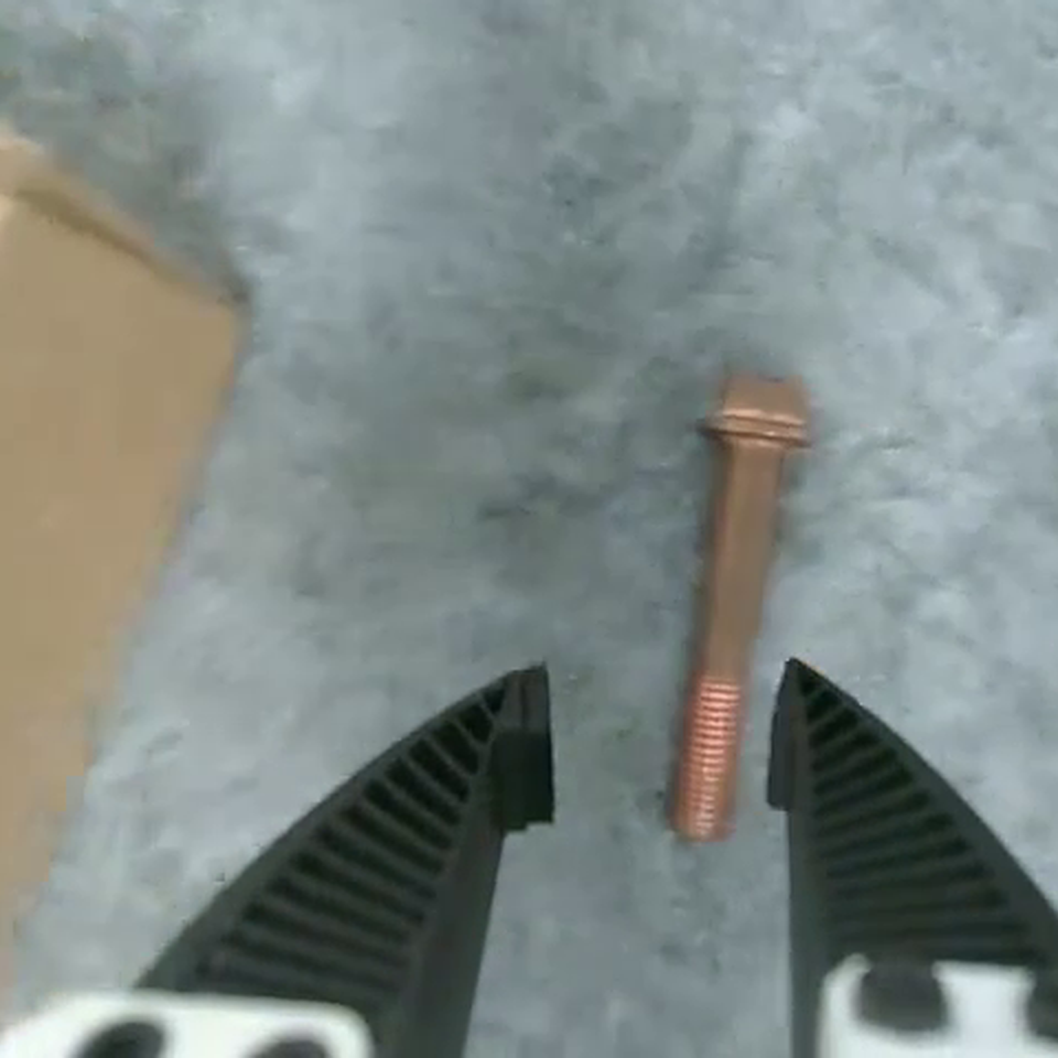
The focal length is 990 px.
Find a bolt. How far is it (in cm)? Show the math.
Pixel: (741, 598)
Edges: (718, 839), (761, 376)
Size in pixels = sqrt((761 - 718)**2 + (839 - 376)**2) = 465 px
Physical size ~ 7.5 cm
Distance = focal length * physical size / size in pixels = 990 * 7.5 / 465 = 16.0 cm
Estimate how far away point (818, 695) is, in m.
0.109
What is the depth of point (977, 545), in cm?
16.7
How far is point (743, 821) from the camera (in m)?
0.168
